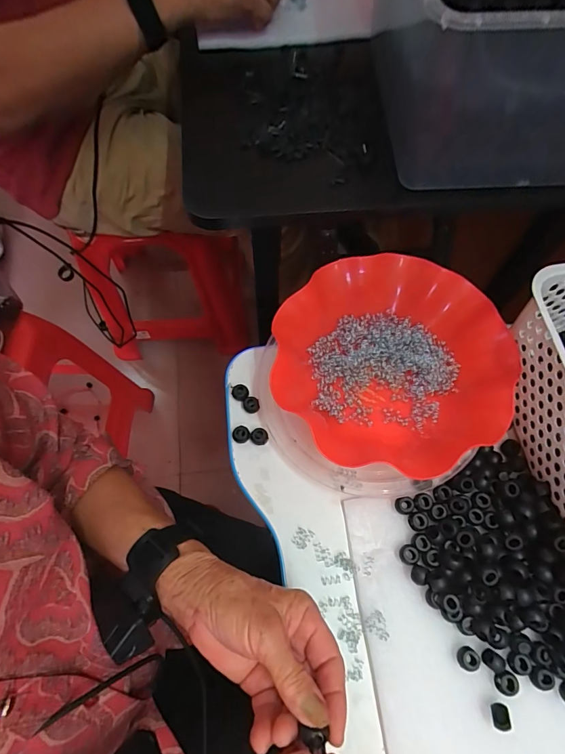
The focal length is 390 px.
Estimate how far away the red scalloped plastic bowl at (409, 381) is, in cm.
39.0
